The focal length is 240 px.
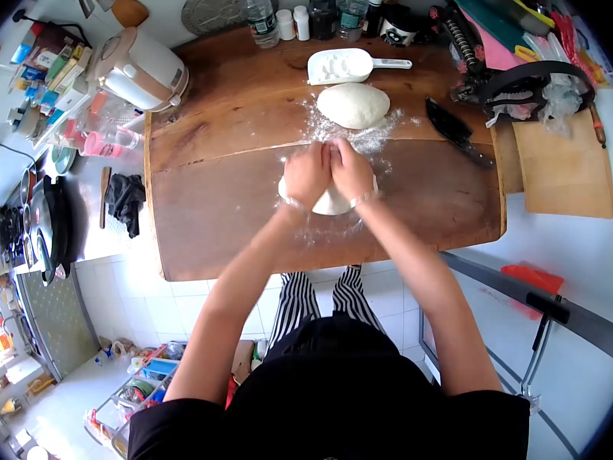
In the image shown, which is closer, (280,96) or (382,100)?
(382,100)

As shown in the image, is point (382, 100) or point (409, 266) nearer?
point (409, 266)

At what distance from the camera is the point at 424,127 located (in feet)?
1.569

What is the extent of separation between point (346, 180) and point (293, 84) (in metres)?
0.307

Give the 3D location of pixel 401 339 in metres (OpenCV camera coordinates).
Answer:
(0.632, 0.709, 1.341)

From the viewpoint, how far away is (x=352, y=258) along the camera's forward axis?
521 mm

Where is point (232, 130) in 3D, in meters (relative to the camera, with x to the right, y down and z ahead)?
(-0.167, -0.231, 0.490)

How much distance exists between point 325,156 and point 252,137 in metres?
0.205

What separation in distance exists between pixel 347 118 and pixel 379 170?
13.3 centimetres

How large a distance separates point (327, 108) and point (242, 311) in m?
0.427

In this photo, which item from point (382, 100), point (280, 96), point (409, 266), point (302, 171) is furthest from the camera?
point (280, 96)

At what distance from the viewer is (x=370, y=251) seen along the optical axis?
52.1cm

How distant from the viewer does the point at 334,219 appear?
19.65 inches

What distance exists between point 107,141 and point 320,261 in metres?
0.696

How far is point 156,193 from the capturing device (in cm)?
50.8

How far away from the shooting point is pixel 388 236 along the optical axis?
33.4 cm

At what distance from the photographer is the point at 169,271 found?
523 millimetres

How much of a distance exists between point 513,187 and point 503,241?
0.421m

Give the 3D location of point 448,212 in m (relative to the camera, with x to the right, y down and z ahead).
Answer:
(0.346, -0.045, 0.497)

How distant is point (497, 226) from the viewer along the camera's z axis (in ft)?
1.625

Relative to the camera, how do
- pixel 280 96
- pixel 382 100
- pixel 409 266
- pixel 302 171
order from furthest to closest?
pixel 280 96 → pixel 382 100 → pixel 302 171 → pixel 409 266

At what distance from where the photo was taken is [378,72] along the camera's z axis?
47.5cm
